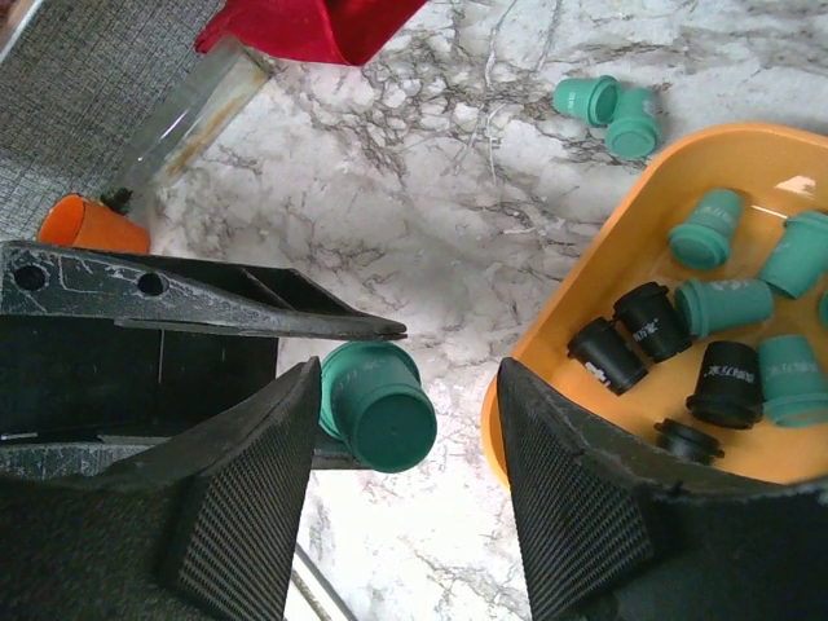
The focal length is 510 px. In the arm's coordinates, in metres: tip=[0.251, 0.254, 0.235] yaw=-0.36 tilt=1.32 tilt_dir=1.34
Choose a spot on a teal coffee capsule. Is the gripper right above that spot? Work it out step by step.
Teal coffee capsule: pixel (378, 412)
Where the gripper would land: (397, 374)
Offset right in the picture ~ 0.002 m
Offset up in the picture ~ -0.013 m
Picture right, in the arm's axes = (cos(yaw), sin(yaw)) = (cos(-0.36), sin(-0.36)) = (0.936, -0.352)
Picture up, in the arm's axes = (-sin(yaw), cos(yaw)) = (0.352, 0.936)
Move = offset right * picture right + offset up * picture up = 0.002 * (0.936, -0.352) + (-0.013) * (0.352, 0.936) = (-0.003, -0.013) m
Goal = tip + move = (0.251, 0.254) + (-0.003, -0.013) = (0.248, 0.241) m
Distance to move = sqrt((-0.003)**2 + (-0.013)**2) = 0.013 m
Lined up (within 0.02 m)? 0.013 < 0.02, so yes
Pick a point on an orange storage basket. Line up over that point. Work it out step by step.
Orange storage basket: pixel (608, 265)
Where the gripper would land: (397, 374)
Offset right in the picture ~ 0.051 m
Offset up in the picture ~ 0.108 m
Picture right, in the arm's axes = (cos(yaw), sin(yaw)) = (cos(-0.36), sin(-0.36)) = (0.936, -0.352)
Picture up, in the arm's axes = (-sin(yaw), cos(yaw)) = (0.352, 0.936)
Move = offset right * picture right + offset up * picture up = 0.051 * (0.936, -0.352) + 0.108 * (0.352, 0.936) = (0.086, 0.083) m
Goal = tip + move = (0.251, 0.254) + (0.086, 0.083) = (0.337, 0.337) m
Distance to move = sqrt(0.086**2 + 0.083**2) = 0.120 m
Lined up before moving (within 0.02 m)? 0.120 >= 0.02, so no
